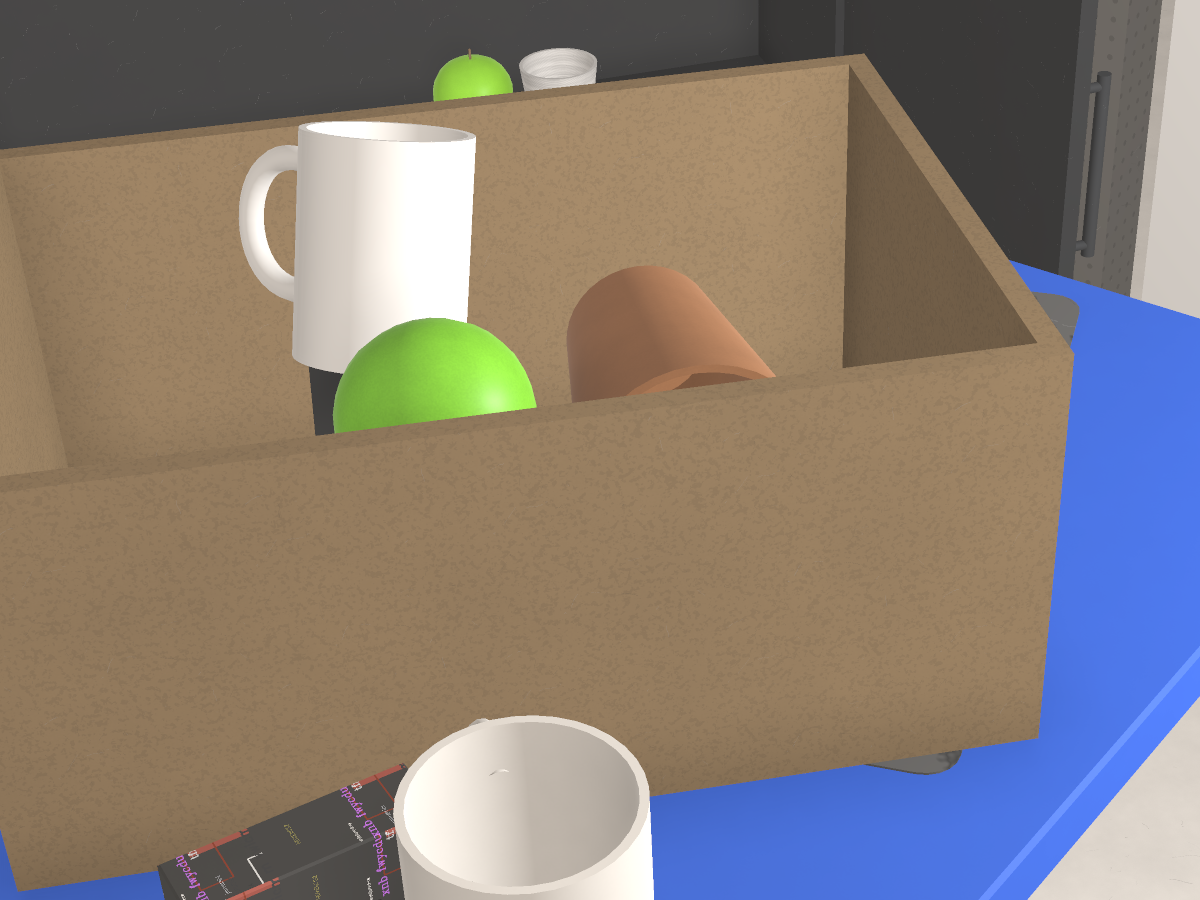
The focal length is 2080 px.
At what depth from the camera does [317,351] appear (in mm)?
793

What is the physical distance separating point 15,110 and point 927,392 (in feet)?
4.975

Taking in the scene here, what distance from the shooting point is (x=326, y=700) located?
0.721 meters

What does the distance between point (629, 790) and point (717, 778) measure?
0.150m

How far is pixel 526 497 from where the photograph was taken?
0.689 m

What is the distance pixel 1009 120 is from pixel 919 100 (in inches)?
6.42

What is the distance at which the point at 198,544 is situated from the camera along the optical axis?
67.7 centimetres

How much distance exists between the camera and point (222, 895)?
2.114 feet

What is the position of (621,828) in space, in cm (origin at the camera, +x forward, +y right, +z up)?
(64.3, 0.7, -11.7)

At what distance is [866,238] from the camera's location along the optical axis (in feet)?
2.980

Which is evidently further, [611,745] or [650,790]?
[650,790]

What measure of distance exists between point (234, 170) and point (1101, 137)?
943 millimetres

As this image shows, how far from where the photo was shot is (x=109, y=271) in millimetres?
895

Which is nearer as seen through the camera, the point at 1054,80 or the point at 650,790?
the point at 650,790

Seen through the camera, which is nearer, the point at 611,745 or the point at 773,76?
the point at 611,745

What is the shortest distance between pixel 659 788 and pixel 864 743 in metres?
0.078

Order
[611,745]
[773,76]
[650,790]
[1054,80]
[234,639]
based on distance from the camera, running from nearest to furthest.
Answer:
1. [611,745]
2. [234,639]
3. [650,790]
4. [773,76]
5. [1054,80]

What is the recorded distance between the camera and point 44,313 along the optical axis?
900 millimetres

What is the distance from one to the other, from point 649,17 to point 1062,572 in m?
1.367

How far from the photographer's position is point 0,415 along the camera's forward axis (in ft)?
2.571

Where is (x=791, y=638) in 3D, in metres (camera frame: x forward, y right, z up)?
(0.741, 0.068, -0.067)

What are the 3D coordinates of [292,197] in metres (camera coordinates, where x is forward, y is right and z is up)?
(0.890, -0.131, 0.108)

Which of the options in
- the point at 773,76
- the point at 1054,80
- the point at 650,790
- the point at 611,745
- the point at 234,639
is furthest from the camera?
the point at 1054,80
